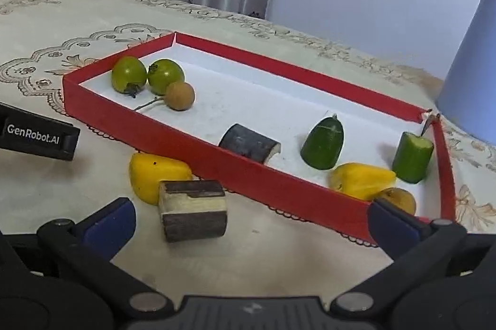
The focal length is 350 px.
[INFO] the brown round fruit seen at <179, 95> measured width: 27 millimeters
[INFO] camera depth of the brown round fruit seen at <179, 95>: 306 millimeters
